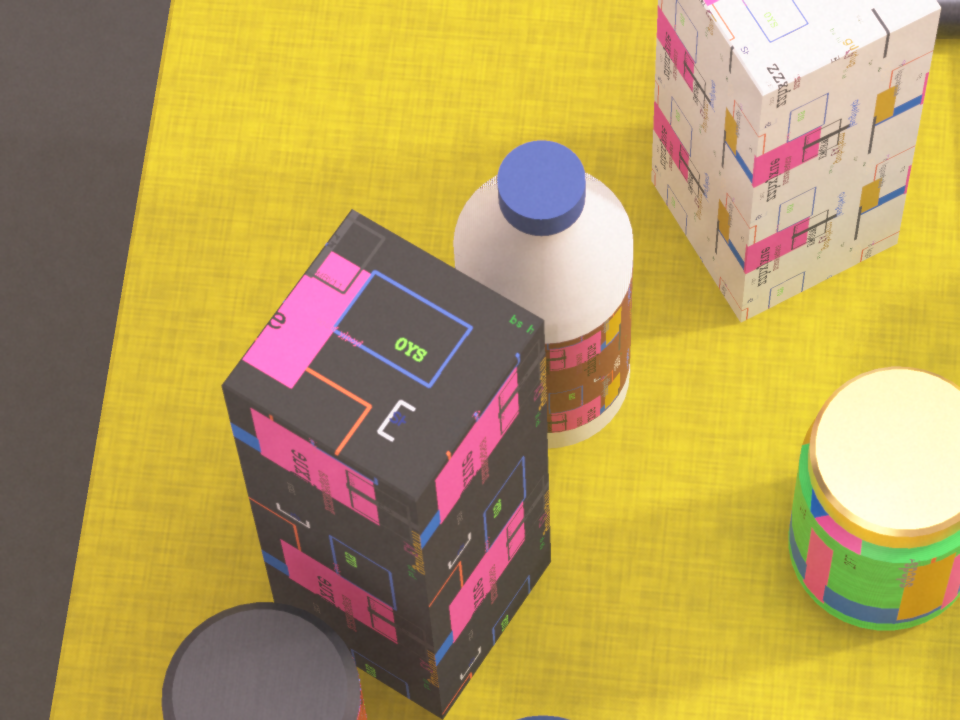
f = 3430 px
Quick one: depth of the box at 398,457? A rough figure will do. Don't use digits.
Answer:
One hundred six centimetres.
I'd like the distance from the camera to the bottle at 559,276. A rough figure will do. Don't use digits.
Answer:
One hundred eighteen centimetres.
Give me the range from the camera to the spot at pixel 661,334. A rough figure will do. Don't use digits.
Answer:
One hundred thirty-one centimetres.
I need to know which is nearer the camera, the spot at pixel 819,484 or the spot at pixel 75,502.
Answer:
The spot at pixel 819,484.
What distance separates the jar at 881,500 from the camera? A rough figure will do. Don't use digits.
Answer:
One hundred eighteen centimetres.
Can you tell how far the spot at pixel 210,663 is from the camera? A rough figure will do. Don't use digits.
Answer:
One hundred thirteen centimetres.
